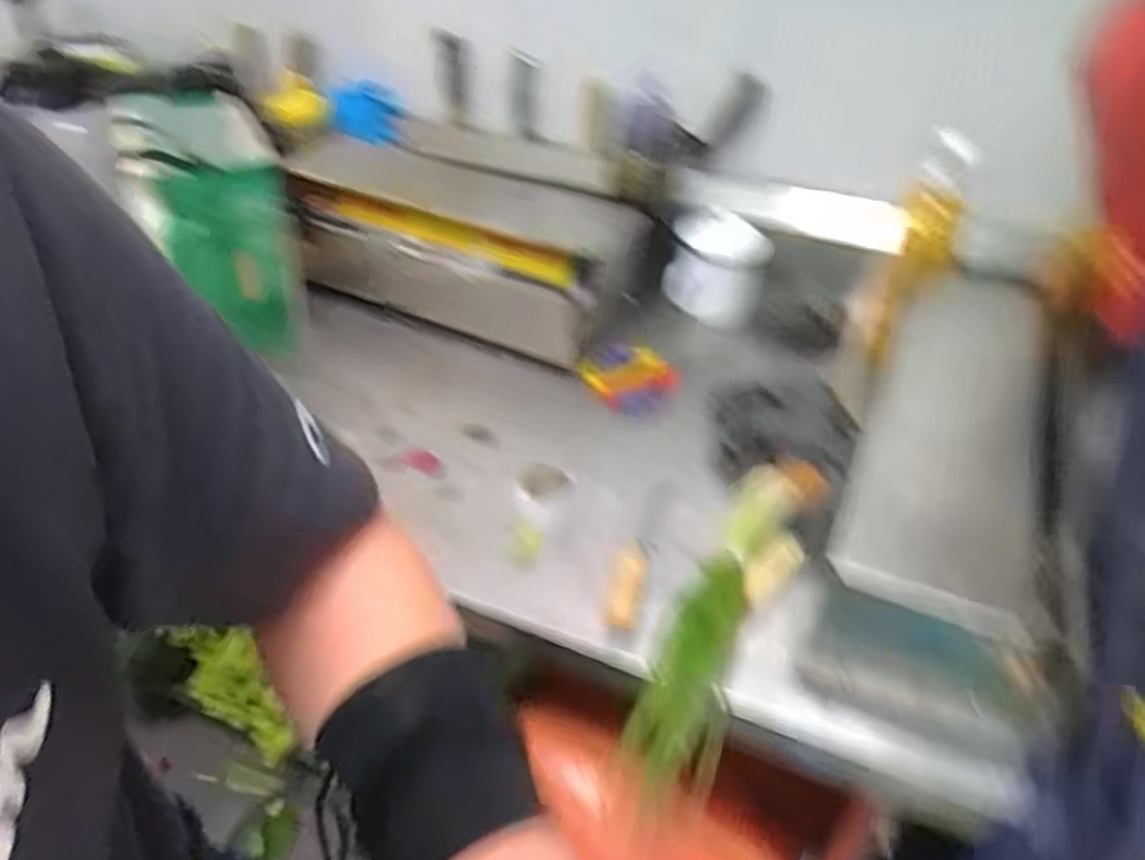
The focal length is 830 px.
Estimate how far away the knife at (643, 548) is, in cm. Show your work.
Edge pixels: (662, 482), (617, 631)
Actual size across the view ≈ 14.9 cm
Apparent size = sqrt((662 - 617)^2 + (631 - 482)^2) = 156 px
Depth = focal length * actual size / apparent size = 830 * 14.9 / 156 = 79.3 cm
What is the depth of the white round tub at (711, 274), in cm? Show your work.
Edge pixels: (735, 213), (699, 322)
Actual size across the view ≈ 15.1 cm
Apparent size = sqrt((735 - 699)^2 + (322 - 213)^2) = 115 px
Depth = focal length * actual size / apparent size = 830 * 15.1 / 115 = 109.0 cm
